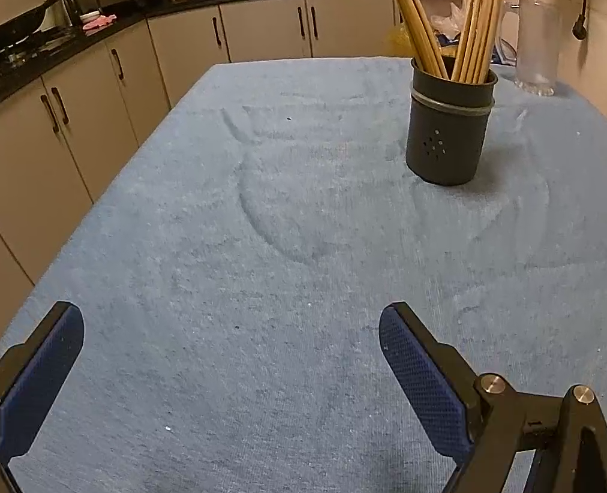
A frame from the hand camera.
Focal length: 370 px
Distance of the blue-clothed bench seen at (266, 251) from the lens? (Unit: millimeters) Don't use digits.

two hundred seventy-six millimetres

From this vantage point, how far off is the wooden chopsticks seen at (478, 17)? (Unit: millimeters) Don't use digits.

two hundred seventy millimetres

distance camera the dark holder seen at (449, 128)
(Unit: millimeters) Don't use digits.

two hundred eighty-five millimetres

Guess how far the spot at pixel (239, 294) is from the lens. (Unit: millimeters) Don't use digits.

two hundred forty-seven millimetres

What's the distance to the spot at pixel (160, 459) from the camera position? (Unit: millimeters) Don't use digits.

one hundred sixty-four millimetres

